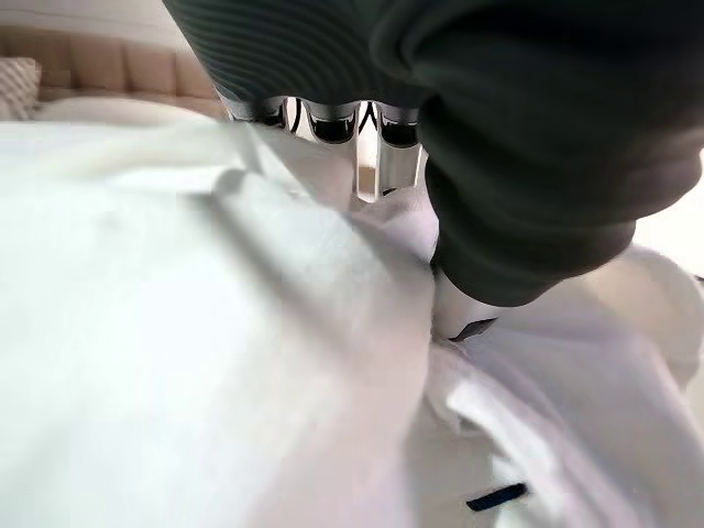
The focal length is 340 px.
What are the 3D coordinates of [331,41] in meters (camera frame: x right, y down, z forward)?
(-0.006, -0.045, 0.063)

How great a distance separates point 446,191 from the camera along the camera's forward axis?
0.230 ft

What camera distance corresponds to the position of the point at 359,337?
0.10 metres

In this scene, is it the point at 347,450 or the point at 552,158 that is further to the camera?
the point at 347,450

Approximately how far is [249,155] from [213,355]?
0.06 m

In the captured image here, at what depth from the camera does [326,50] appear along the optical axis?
66 mm

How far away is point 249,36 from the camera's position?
66mm

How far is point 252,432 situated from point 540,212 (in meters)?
0.08

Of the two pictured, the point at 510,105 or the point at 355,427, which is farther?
the point at 355,427

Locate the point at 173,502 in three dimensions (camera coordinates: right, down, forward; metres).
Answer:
(-0.050, 0.057, 0.088)

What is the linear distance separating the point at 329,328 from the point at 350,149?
63mm

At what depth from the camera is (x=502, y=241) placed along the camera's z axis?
2.65 inches

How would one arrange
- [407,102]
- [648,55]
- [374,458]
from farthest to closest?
1. [374,458]
2. [407,102]
3. [648,55]

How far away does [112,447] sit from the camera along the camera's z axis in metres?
0.09

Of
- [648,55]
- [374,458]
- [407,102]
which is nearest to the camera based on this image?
[648,55]

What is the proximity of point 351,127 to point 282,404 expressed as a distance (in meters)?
0.09

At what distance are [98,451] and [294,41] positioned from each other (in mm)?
116

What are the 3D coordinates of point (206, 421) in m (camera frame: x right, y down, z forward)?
(-0.042, 0.036, 0.089)

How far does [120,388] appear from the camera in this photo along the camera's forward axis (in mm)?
101

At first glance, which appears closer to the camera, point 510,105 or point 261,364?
point 510,105

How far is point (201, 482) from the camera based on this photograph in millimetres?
88

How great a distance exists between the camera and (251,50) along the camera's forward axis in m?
0.07

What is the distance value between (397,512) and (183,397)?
0.07 meters
